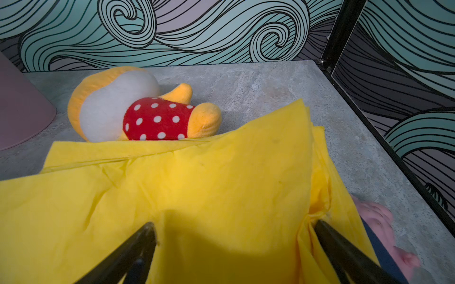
Query: Does the extended centerline of the gripper come within 5 cm of the yellow paper located at (222, 172)? Answer yes or no.
Result: yes
Query: Find how much the plush toy located at (138, 108) is above or below the end effector axis, per the wrist camera.
Result: That's 3.5 cm up, gripper frame.
Query: Could you tell me how far to the left or right the plush toy located at (138, 108) is from the fingers?
Result: About 10.8 cm left, I think.
